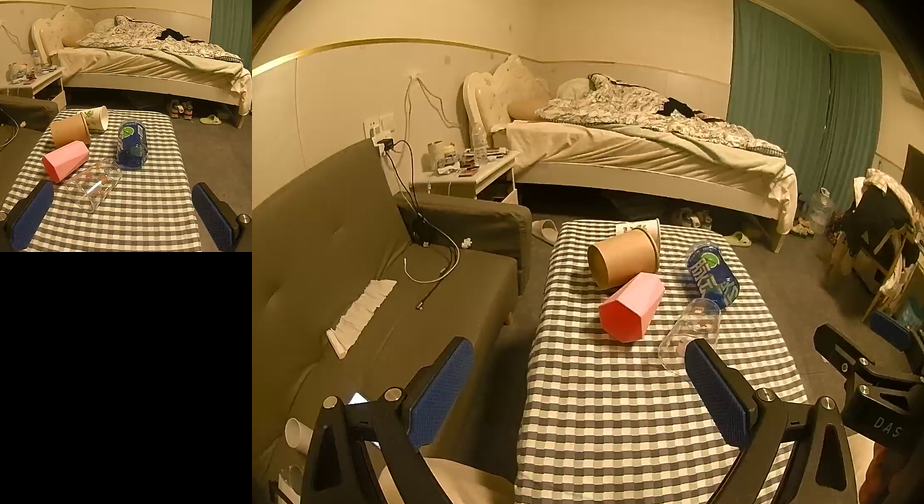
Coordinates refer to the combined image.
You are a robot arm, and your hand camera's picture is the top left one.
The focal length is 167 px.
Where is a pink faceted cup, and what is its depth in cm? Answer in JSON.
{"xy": [66, 160], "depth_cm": 31.9}
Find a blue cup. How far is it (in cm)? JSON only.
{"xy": [131, 144], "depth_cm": 35.0}
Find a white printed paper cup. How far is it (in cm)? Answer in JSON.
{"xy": [96, 118], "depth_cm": 44.4}
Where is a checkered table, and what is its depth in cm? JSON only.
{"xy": [123, 244], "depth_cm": 23.3}
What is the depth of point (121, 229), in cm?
25.6
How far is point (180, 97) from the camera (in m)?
1.57
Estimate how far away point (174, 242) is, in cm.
23.1
